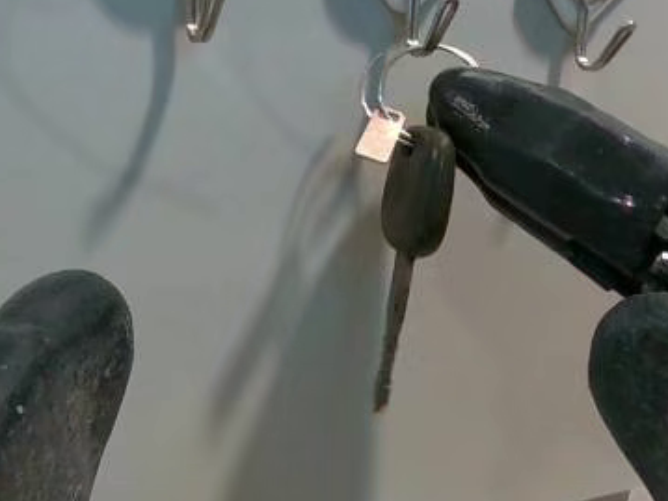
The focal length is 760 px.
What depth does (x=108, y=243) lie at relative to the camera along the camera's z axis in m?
0.195

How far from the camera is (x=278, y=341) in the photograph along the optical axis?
222mm

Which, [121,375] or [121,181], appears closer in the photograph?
[121,375]

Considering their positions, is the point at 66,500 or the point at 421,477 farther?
the point at 421,477

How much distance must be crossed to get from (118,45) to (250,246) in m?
0.064

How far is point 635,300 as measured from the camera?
0.328 ft

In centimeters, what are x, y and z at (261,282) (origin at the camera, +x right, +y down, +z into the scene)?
(-2.1, 0.9, 21.6)

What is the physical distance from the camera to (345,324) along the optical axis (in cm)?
23.0

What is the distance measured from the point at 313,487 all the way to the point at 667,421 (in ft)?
0.548

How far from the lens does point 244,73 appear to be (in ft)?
0.658

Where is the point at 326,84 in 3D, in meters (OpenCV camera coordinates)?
(-0.002, -0.046, 0.211)

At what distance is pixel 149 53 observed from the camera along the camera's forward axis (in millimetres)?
189

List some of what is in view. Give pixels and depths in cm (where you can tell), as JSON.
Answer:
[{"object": "black-headed key", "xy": [415, 194], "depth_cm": 19.4}, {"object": "small tag", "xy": [378, 140], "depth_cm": 21.7}, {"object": "key ring", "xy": [404, 71]}]

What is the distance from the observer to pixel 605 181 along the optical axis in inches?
6.95

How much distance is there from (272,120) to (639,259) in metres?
0.100

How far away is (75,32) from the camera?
0.592ft

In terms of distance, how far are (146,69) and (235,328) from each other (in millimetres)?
75

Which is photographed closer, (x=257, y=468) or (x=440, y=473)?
(x=257, y=468)
